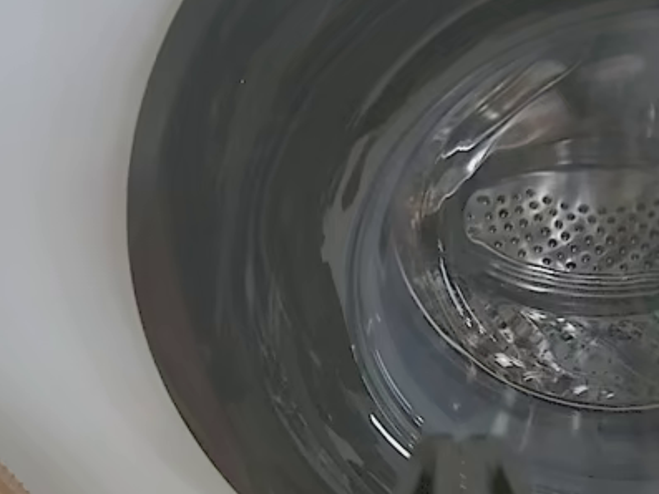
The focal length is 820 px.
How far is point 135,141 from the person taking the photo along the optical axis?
0.35m

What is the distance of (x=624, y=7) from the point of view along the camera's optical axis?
0.997ft

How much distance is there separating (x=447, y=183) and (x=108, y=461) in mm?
292

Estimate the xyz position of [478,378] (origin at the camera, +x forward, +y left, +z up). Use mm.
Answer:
(449, -83, -75)

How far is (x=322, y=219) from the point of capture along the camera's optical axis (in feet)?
1.24

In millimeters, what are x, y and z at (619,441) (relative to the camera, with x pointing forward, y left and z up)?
(454, -171, -116)

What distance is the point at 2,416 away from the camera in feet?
1.72

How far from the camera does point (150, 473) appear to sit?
0.52 meters

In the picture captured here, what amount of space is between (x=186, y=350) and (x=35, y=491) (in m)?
0.23

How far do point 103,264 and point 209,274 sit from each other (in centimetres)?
7.3

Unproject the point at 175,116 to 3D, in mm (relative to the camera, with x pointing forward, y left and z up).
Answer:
(341, 60, 50)

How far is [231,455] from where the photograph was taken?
431 mm

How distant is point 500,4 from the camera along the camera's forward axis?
0.31m

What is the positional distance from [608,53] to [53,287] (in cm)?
30.0

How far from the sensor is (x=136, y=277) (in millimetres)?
388

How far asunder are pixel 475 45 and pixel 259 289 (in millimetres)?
150

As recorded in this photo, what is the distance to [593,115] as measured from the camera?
35.4 centimetres

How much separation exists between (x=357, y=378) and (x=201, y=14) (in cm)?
19.7
